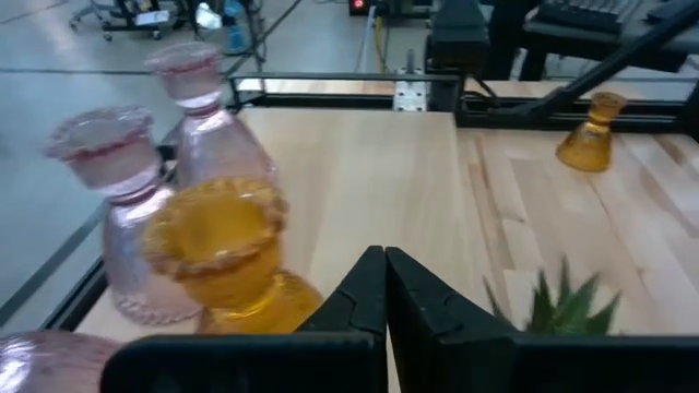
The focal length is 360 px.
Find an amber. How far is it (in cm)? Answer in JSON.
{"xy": [583, 152], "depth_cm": 45.4}
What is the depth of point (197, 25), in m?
2.806
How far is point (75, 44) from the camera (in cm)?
317.9
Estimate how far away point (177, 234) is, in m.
0.100
